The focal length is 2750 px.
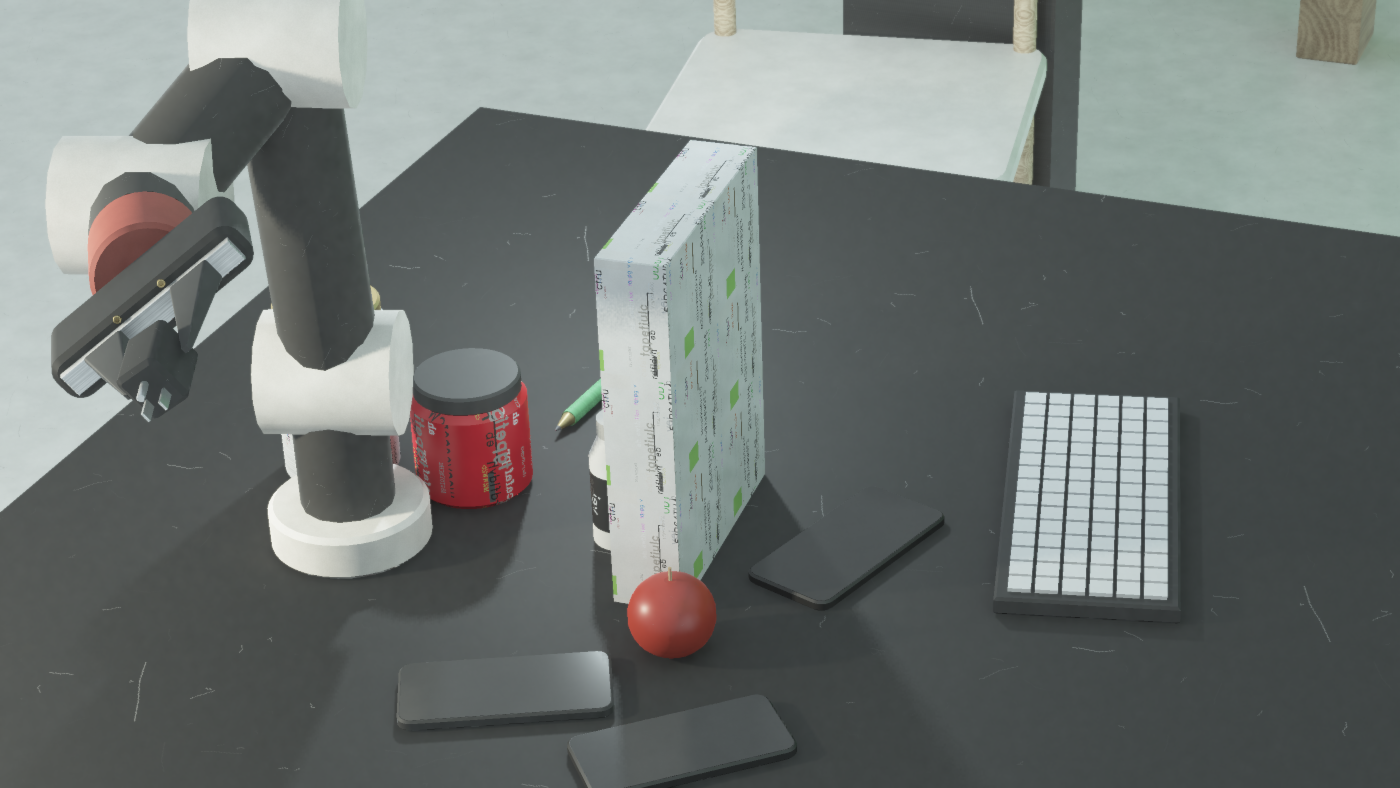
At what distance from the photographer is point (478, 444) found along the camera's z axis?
6.733 feet

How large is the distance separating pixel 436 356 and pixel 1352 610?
0.70m

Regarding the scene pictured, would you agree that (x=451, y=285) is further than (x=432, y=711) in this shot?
Yes

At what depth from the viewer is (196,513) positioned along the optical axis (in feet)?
6.87

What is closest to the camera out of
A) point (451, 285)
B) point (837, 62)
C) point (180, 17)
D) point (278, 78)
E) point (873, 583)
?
point (278, 78)

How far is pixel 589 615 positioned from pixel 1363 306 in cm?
77.2

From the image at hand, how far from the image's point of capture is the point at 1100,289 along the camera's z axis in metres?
2.37

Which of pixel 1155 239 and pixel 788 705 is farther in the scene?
pixel 1155 239

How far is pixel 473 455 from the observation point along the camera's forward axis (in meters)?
2.06

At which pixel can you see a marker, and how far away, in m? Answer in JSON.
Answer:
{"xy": [581, 406], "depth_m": 2.194}

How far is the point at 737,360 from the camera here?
2.00 m

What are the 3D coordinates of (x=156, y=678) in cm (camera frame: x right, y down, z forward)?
(-37.7, 19.7, 190.5)

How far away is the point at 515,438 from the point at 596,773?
366 mm

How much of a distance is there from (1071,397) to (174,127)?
2.539 ft

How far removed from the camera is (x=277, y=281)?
6.250ft

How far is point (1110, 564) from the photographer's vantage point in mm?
1959

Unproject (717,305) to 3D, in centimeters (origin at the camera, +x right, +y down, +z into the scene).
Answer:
(1.2, -6.2, 194.0)

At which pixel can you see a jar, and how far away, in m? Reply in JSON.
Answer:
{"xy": [471, 428], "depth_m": 2.045}

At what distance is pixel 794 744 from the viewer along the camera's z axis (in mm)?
1801
